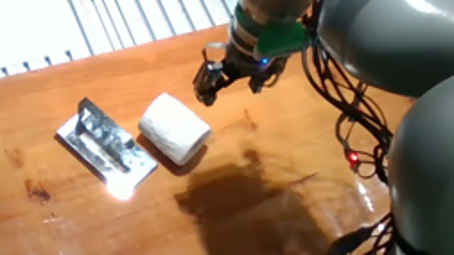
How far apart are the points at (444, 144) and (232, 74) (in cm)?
57.7
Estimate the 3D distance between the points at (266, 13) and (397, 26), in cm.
28.7
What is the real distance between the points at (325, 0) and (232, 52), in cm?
32.7
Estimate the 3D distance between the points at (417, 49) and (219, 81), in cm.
47.3
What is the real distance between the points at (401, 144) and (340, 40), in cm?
17.9
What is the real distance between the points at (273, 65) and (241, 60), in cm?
12.4
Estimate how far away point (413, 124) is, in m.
0.736
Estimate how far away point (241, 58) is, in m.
1.207
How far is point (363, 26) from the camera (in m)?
0.845
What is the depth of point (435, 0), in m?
0.820
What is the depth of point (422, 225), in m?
0.769
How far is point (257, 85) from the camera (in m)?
1.343
